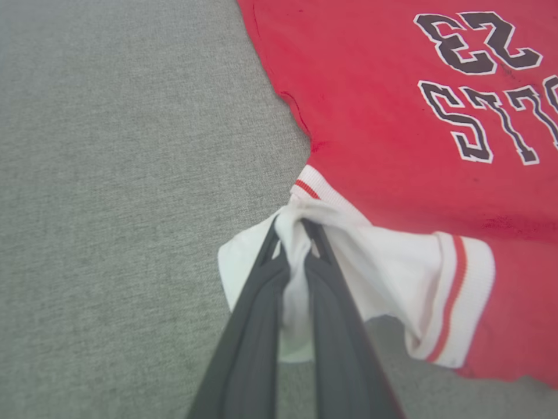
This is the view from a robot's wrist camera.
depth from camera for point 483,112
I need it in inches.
around 6.9 in

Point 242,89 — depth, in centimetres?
around 19.0 cm

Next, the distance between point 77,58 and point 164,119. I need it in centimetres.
around 10.5 cm

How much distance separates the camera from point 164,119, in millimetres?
around 181 mm

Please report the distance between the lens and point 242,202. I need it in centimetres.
around 15.4 cm

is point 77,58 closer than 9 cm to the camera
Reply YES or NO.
NO

